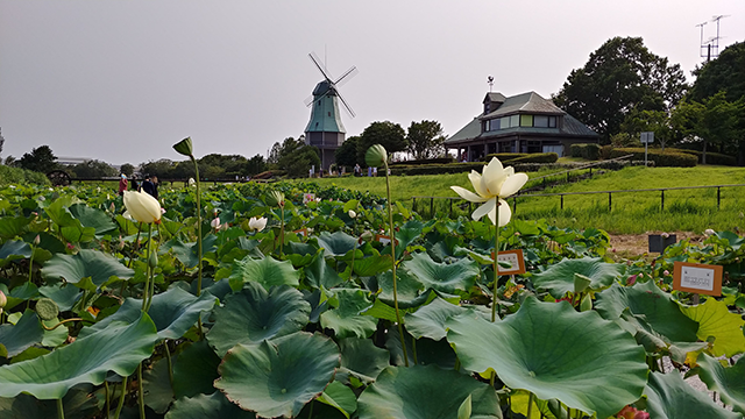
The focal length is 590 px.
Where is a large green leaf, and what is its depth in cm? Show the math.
Position in the image: (162, 312)
Edge pixels: (80, 331), (213, 304)
Span in the image = √((213 − 80)² + (331 − 304)²) = 136 px
True span ≈ 47.8 cm
Depth = focal length × true span ÷ span in the image = 590 × 47.8 ÷ 136 = 207.4 cm
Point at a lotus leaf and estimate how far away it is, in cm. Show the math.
Position in the image: (257, 315)
Edge pixels: (207, 333), (305, 300)
Span in the image = √((305 − 207)² + (333 − 300)²) = 103 px
True span ≈ 36.4 cm
Depth = focal length × true span ÷ span in the image = 590 × 36.4 ÷ 103 = 208.5 cm
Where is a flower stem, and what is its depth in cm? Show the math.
Position in the image: (394, 271)
Edge pixels: (384, 162), (405, 364)
Span in the image = √((405 − 384)² + (364 − 162)²) = 203 px
True span ≈ 71.7 cm
Depth = focal length × true span ÷ span in the image = 590 × 71.7 ÷ 203 = 208.4 cm
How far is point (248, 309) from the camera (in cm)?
210.8
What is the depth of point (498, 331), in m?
2.05
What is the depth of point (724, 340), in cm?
222.4
